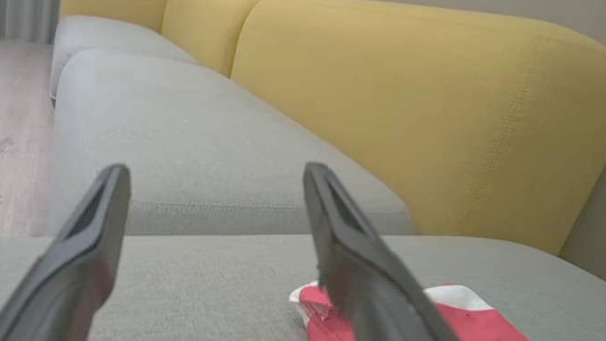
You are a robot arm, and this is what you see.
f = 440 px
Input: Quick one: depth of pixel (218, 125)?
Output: 0.795 m
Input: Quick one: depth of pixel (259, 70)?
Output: 1.429 m
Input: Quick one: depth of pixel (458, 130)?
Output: 0.798 m
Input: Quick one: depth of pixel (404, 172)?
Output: 0.879 m
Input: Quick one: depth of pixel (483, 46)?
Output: 0.793 m
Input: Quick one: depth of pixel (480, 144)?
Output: 0.774 m
